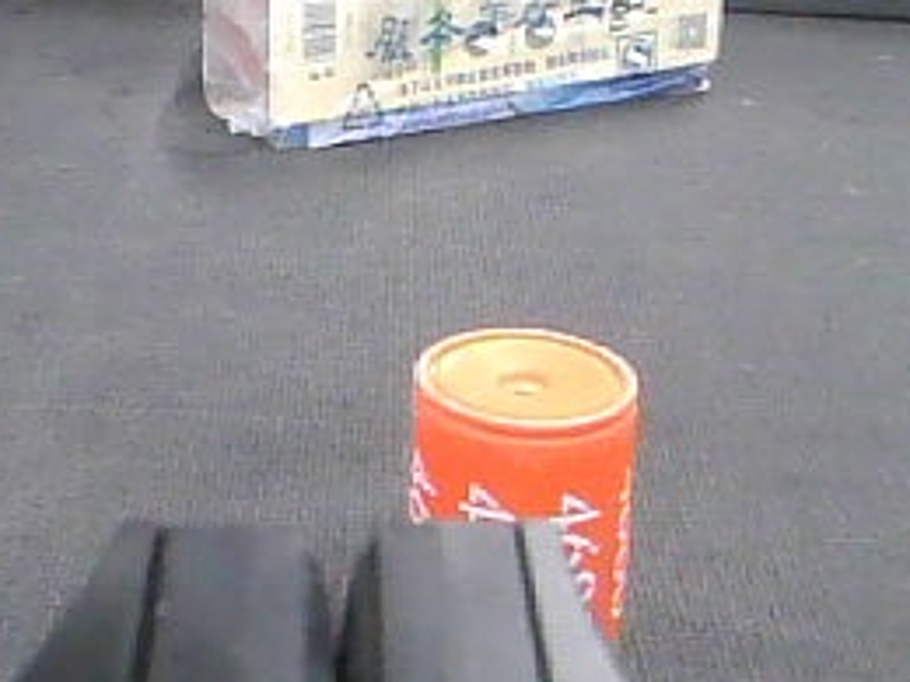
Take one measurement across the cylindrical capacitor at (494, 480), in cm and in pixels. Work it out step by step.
True size ≈ 4.5 cm
Endpoints: (412, 476), (632, 487)
Size in the image = √((632 - 412)² + (487 - 476)²) = 220 px
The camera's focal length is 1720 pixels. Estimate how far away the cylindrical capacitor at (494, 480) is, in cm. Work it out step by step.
Distance = focal length · true size / size in the image = 1720 · 4.5 / 220 = 35.2 cm
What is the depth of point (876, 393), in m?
0.505
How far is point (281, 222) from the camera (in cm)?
61.9
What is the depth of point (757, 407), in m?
0.494
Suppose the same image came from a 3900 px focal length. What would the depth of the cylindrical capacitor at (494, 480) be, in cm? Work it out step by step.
Distance = focal length · true size / size in the image = 3900 · 4.5 / 220 = 79.8 cm
